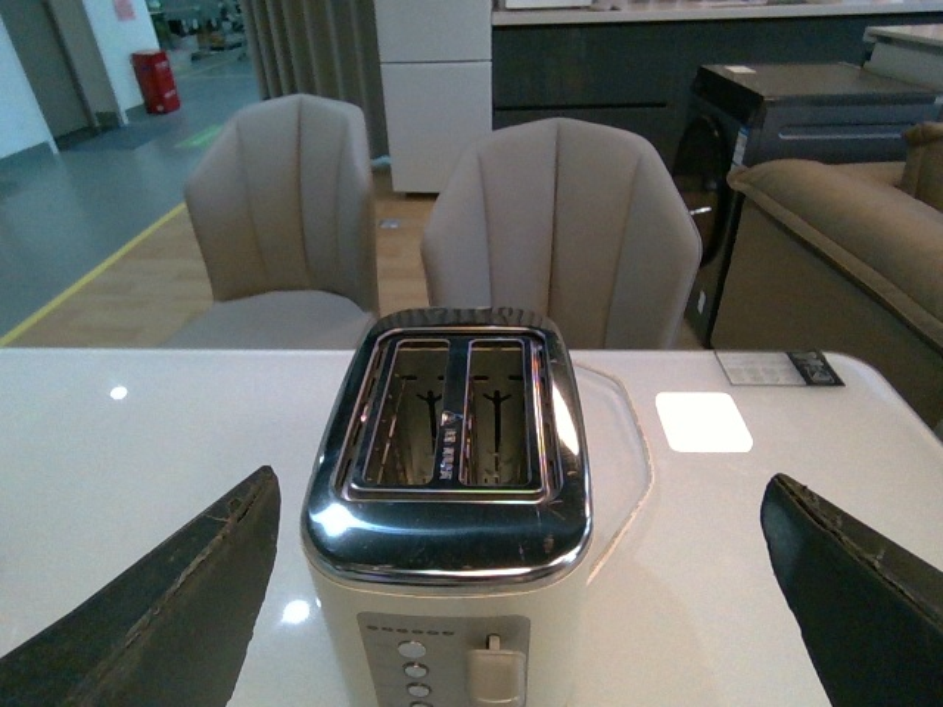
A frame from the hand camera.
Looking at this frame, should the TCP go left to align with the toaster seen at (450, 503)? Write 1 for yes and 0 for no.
1
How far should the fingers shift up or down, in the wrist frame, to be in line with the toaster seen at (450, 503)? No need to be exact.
In tool coordinates, the vertical delta from the gripper's pointing axis to the toaster seen at (450, 503) is 141 mm down.
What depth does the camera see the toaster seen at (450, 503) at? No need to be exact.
Measured from the camera, the toaster seen at (450, 503) is 296 mm away.
